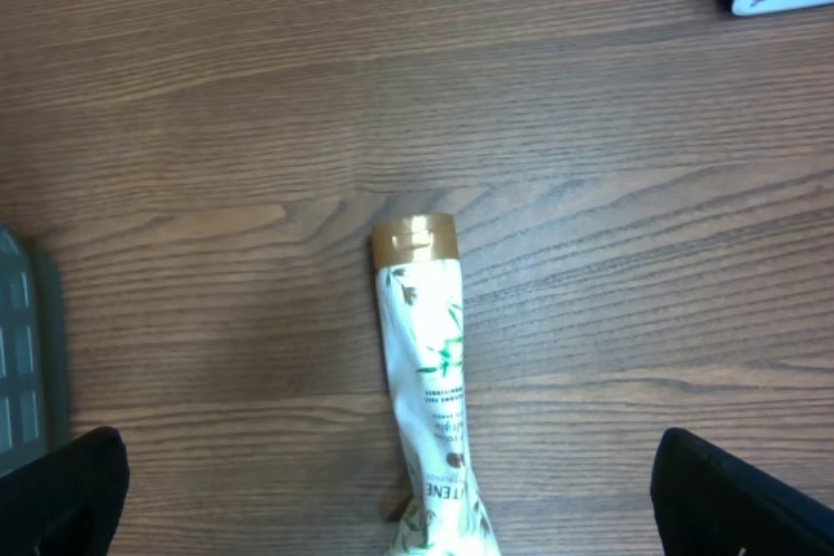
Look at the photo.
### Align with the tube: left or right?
right

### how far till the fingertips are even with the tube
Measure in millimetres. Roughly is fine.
101 mm

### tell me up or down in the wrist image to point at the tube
down

